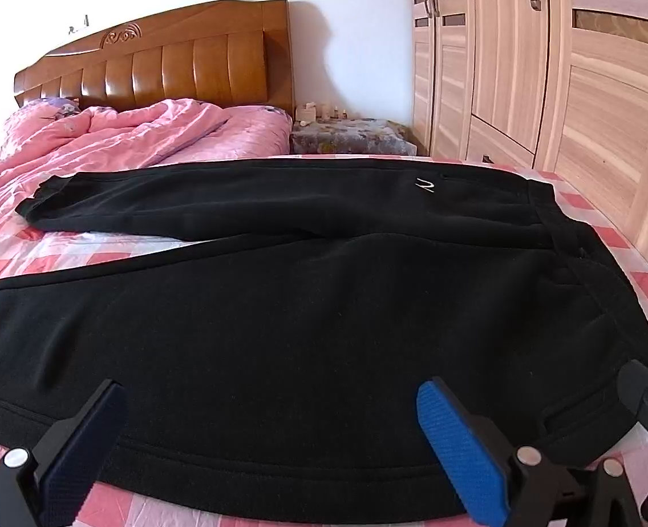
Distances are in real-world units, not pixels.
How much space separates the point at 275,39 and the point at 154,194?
4.493 feet

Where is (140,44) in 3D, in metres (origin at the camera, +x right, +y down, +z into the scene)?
(-0.882, -1.152, 1.360)

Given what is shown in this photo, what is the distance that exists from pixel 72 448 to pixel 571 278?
386 mm

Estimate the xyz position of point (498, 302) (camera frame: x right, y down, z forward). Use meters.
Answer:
(0.147, 0.030, 0.266)

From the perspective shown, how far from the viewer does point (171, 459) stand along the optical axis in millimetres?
174

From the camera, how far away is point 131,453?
6.84 inches

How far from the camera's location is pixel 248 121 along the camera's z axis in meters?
1.280

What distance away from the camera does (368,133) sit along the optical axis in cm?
148.0

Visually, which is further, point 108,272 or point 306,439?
point 108,272

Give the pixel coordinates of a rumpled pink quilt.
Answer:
[59, 155]

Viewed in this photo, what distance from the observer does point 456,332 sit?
24.9 cm

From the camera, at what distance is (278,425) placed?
0.197m

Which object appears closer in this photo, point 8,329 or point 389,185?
point 8,329

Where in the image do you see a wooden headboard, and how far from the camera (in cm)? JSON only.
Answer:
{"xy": [173, 63], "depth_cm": 141.2}

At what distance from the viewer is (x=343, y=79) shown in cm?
163.3

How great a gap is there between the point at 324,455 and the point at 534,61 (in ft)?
2.784

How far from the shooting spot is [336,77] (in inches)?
64.11

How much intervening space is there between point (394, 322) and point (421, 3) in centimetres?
160.9

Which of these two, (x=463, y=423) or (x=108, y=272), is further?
(x=108, y=272)
